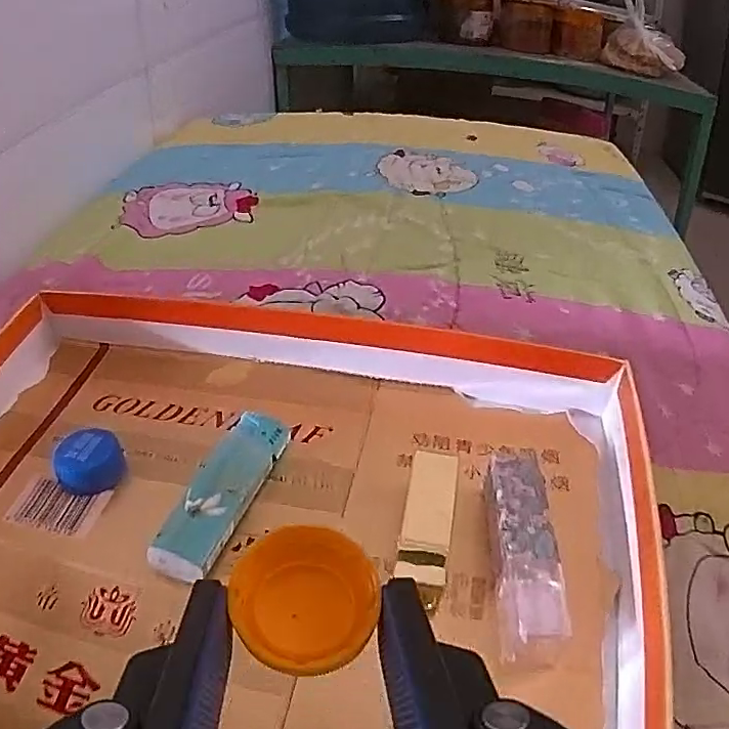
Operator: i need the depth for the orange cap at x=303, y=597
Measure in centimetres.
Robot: 12.0 centimetres
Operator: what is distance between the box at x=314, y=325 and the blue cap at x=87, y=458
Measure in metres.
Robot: 0.118 metres
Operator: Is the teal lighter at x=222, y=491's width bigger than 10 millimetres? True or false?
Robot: true
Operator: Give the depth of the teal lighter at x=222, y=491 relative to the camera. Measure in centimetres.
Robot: 23.4 centimetres
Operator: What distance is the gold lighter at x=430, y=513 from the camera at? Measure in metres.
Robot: 0.217 metres
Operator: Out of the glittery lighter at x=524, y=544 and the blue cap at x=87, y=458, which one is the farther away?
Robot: the blue cap
